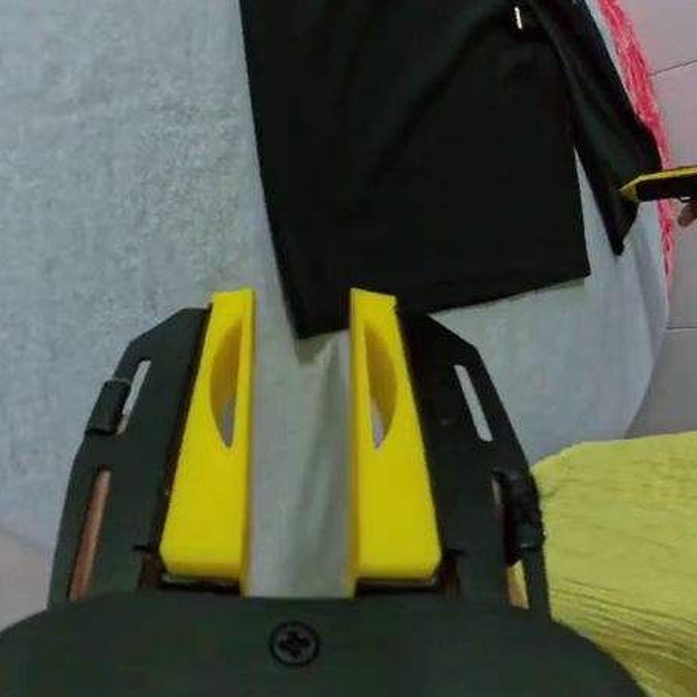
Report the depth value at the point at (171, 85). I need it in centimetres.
16.7 centimetres
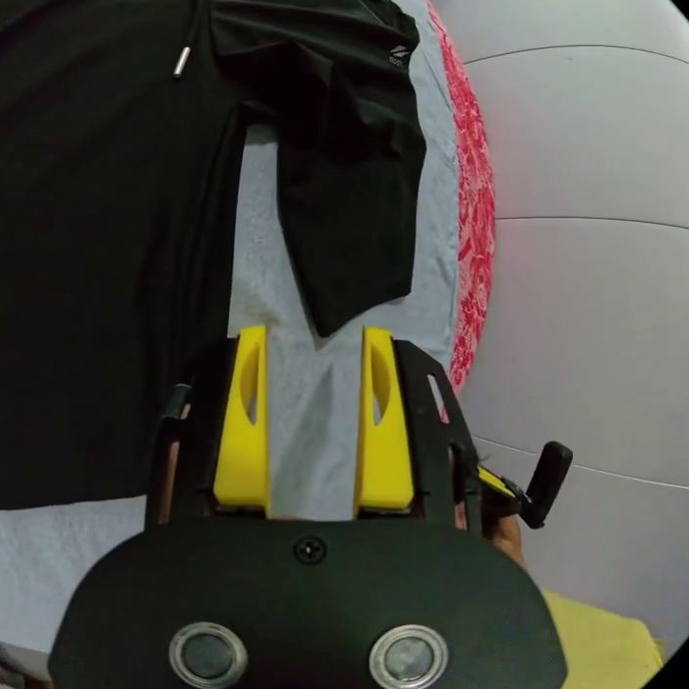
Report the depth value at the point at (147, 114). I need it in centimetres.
9.2 centimetres
